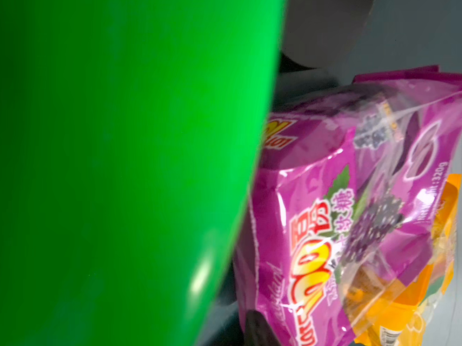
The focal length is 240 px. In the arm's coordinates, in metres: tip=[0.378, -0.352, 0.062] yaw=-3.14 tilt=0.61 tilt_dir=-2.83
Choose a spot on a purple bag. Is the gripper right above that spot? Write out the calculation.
Purple bag: at (352, 174)
Spot straight below the gripper: (212, 326)
Error right in the picture ≈ 0.058 m
Error up in the picture ≈ 0.055 m
Picture right, in the arm's axes = (cos(yaw), sin(yaw)) = (cos(-3.14), sin(-3.14)) = (-1.000, -0.002)
Picture up, in the arm's axes = (-sin(yaw), cos(yaw)) = (0.002, -1.000)
Move = error right × picture right + error up × picture up = 0.058 × (-1.000, -0.002) + 0.055 × (0.002, -1.000) = (-0.058, -0.055) m
Goal = tip + move = (0.378, -0.352) + (-0.058, -0.055) = (0.320, -0.407) m
Distance to move = √((-0.058)² + (-0.055)²) = 0.080 m
Lined up (within 0.02 m)? 0.080 ≥ 0.02, so no
